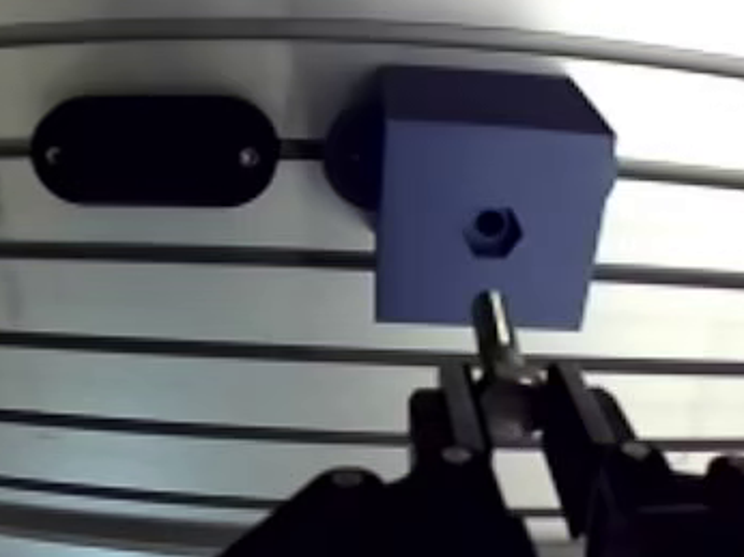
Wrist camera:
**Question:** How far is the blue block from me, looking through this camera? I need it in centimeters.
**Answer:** Approximately 26.4 centimeters.

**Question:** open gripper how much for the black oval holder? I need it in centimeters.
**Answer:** 4.4 centimeters, roughly.

